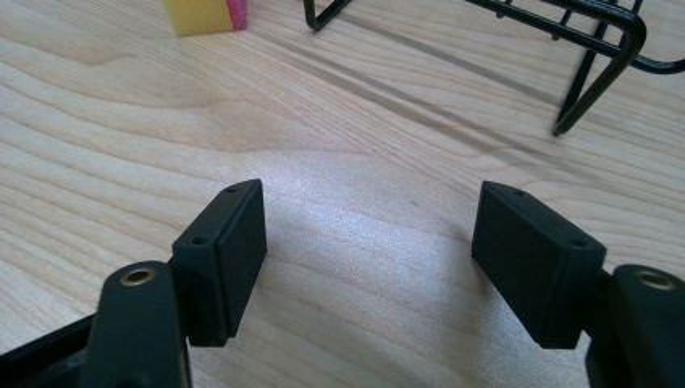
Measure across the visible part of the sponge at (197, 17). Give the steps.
Physical size ≈ 3.0 cm
Endpoints: (170, 17), (244, 17)
Size in the image = 244 - 170 = 74 px
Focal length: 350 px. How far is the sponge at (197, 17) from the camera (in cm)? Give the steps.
Depth = focal length × physical size / size in the image = 350 × 3.0 / 74 = 14.2 cm
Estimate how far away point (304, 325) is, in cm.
9.6
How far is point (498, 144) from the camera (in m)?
0.125
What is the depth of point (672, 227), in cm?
11.1
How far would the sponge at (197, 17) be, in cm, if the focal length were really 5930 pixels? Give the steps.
Depth = focal length × physical size / size in the image = 5930 × 3.0 / 74 = 240.4 cm
